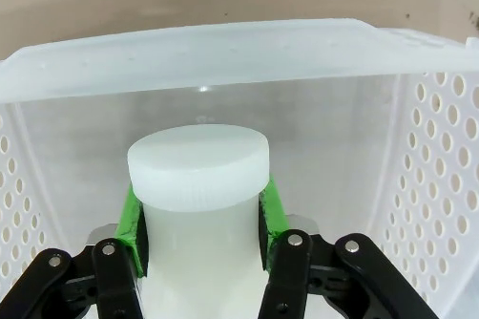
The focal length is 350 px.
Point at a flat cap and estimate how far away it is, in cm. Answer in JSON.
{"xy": [197, 166], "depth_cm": 11.6}
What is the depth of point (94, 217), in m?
0.18
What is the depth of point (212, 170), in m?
0.11
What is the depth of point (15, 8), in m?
0.13
